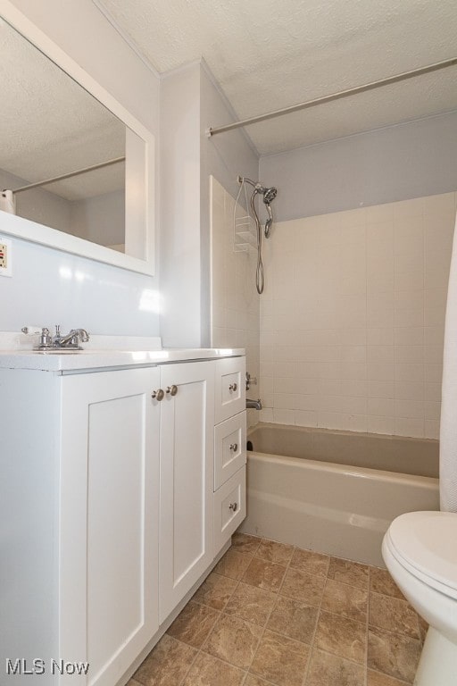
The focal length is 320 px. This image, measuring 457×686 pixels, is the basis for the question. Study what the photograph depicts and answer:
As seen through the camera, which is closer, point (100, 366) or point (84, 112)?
point (100, 366)

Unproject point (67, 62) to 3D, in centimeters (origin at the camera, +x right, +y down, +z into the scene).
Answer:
(-59, -102, 115)

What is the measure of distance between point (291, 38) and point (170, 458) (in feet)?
6.25

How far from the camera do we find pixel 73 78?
46.4 inches

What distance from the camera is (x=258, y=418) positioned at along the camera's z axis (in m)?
2.36

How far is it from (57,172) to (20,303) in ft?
1.72

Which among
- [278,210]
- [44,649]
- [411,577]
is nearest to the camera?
[44,649]

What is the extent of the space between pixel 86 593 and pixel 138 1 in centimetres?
203

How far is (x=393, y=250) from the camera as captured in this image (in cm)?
207

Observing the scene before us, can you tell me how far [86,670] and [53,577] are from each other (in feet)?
0.84

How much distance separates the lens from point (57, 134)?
46.4 inches

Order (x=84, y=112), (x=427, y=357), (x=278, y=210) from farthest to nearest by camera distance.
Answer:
(x=278, y=210) → (x=427, y=357) → (x=84, y=112)

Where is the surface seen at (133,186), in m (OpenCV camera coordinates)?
(-0.45, -0.74, 1.49)

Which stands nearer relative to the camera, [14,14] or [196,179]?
[14,14]

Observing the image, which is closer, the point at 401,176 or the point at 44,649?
the point at 44,649

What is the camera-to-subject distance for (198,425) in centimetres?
113

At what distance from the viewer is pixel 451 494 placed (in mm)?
1134

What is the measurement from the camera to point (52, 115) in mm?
1152

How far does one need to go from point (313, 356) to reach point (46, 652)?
1.97 metres

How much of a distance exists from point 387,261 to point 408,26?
113 cm

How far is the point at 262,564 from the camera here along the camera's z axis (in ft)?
4.76

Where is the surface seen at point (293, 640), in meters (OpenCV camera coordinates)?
(0.22, 1.00, 1.06)

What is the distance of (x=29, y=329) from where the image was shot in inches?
39.9
